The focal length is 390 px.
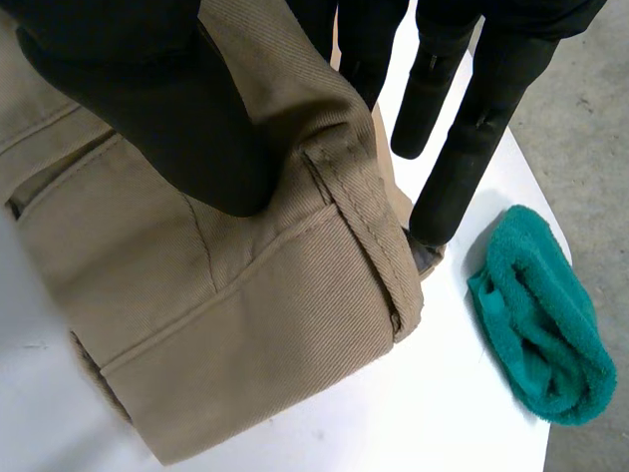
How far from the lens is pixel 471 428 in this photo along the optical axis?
30.8 cm

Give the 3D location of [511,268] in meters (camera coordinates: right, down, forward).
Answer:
(0.169, 0.028, 0.336)

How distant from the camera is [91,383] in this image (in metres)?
0.15

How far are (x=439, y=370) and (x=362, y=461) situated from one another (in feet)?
0.35

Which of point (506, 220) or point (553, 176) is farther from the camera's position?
point (553, 176)

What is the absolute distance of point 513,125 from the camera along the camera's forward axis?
661 millimetres

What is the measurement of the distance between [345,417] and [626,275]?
67.5 cm

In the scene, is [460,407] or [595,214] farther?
[595,214]

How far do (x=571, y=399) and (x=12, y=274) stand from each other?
1.324 ft

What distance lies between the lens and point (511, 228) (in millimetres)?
392

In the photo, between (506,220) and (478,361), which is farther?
(506,220)

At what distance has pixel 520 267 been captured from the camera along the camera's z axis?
33.2 centimetres

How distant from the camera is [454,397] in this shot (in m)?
0.30

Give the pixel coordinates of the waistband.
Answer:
(346, 188)

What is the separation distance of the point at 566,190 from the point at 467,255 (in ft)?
1.30

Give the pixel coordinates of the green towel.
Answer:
[539, 316]

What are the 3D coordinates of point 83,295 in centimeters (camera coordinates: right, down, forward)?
(-8.4, 2.2, 14.1)

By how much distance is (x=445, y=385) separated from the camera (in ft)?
0.99

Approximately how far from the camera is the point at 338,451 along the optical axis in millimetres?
216
